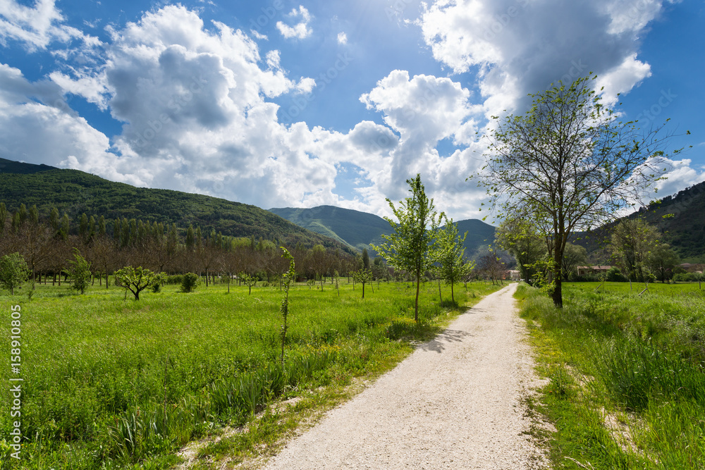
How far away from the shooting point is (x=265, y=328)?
1155 centimetres

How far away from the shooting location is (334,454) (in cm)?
421

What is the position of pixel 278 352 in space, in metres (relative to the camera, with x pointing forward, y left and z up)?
(8.77, 2.51, -4.02)

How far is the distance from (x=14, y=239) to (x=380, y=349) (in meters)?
66.5

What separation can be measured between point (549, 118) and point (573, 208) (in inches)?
202

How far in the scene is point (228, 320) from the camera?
14.6 metres

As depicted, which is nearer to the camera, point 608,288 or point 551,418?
point 551,418

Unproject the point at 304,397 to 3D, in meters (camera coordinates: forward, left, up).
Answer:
(6.37, 1.18, -4.03)

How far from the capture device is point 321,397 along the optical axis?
6.31 m

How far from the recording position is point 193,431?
5.10m

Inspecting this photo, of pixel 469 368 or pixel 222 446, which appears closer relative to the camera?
pixel 222 446

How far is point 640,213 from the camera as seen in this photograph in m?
12.2

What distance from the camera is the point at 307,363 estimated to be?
7824 millimetres

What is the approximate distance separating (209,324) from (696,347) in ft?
57.2

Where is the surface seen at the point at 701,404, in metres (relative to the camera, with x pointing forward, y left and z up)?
(4.64, -6.31, -3.06)

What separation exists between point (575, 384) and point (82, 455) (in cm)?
1017

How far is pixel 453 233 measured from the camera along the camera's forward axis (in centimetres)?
2333

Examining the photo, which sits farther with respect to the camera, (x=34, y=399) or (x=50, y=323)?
(x=50, y=323)

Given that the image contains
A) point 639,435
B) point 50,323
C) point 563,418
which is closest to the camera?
point 639,435

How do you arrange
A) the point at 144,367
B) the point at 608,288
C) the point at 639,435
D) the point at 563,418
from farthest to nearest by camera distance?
the point at 608,288 > the point at 144,367 > the point at 563,418 > the point at 639,435

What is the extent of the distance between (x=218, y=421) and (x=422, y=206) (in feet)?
43.8

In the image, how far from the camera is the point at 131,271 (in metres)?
23.2

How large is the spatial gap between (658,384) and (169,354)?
40.5 feet
